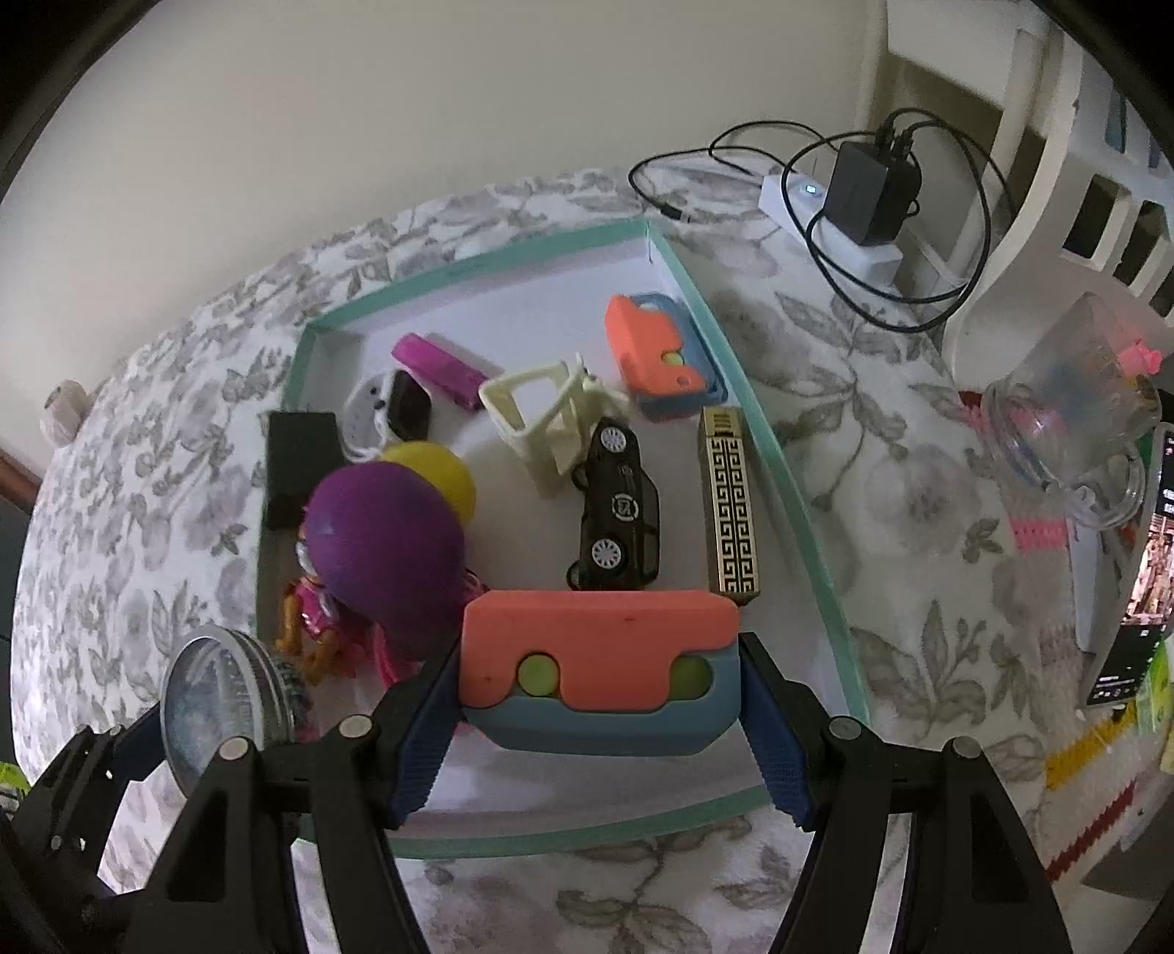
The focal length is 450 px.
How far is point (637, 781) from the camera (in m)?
0.146
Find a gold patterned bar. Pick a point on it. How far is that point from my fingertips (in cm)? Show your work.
Where the fingertips would meet: at (598, 641), depth ≈ 12.9 cm
Gold patterned bar: at (719, 428), depth ≈ 17.5 cm
Forward = object depth − fingertip depth = 17.5 − 12.9 = 4.6 cm
Right of the fingertips ≈ 4.9 cm
Down from the fingertips ≈ -7.2 cm
Total distance = √(forward² + right² + down²) = √(4.6² + 4.9² + (-7.2)²) = 9.8 cm
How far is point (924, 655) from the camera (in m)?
0.150
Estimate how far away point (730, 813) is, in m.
0.116
